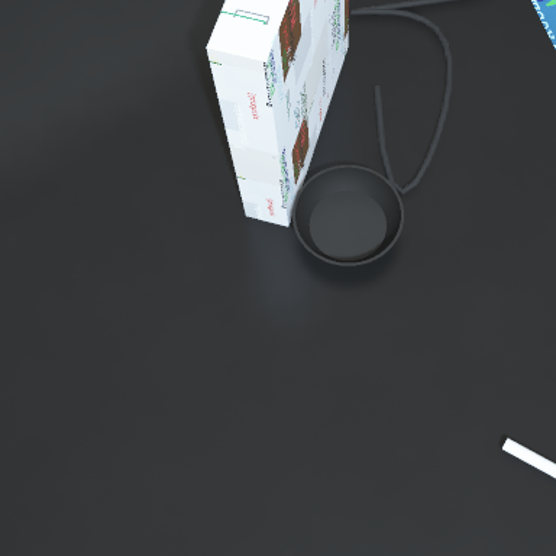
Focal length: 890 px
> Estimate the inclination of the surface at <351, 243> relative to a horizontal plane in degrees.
0°.
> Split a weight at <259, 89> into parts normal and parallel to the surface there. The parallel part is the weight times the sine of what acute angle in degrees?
90°.
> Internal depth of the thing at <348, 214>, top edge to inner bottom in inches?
0.6 inches.
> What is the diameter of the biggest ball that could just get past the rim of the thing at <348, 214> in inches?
2.3 inches.
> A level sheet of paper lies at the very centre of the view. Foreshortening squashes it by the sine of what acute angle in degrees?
68°.
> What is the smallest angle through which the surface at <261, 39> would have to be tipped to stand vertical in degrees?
90°.
